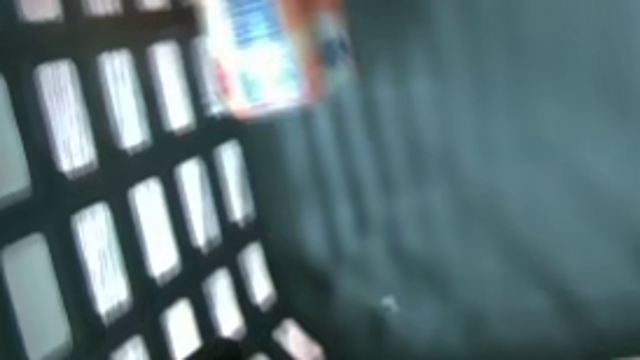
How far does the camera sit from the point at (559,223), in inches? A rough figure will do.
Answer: 10 inches
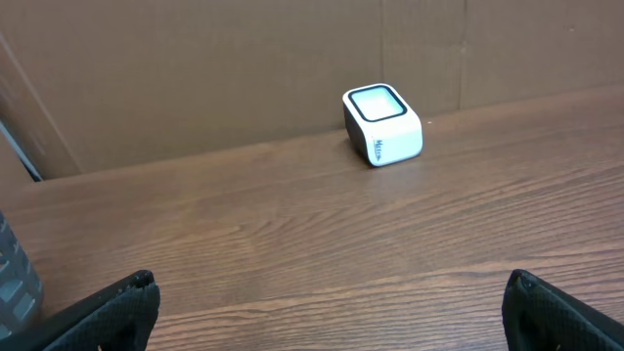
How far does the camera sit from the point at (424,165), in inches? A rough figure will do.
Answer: 18 inches
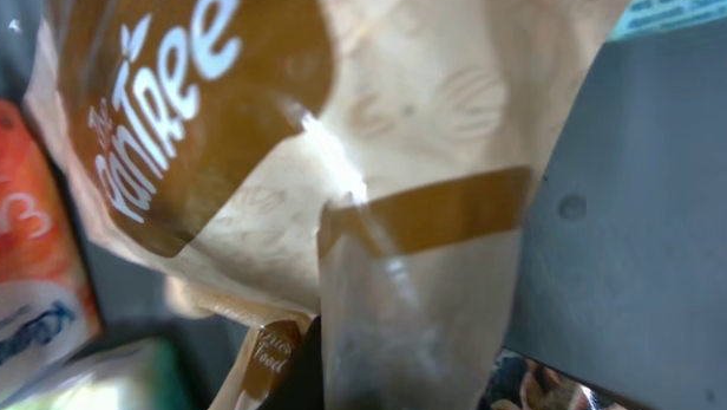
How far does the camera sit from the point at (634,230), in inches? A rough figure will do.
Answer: 4 inches
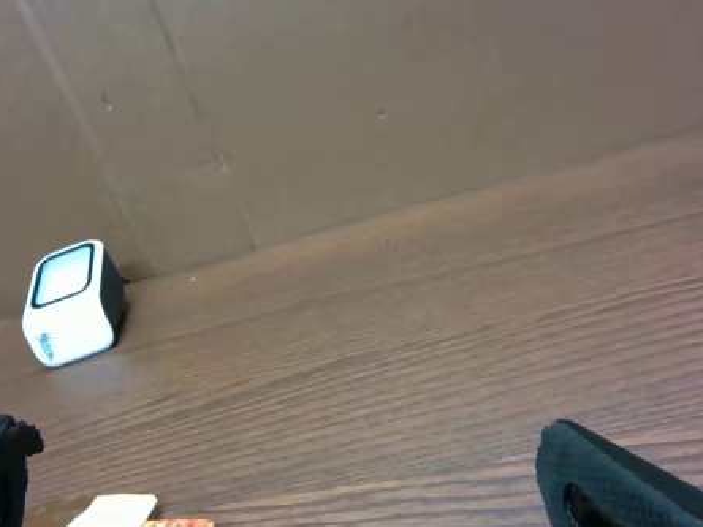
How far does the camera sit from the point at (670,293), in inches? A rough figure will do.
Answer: 15 inches
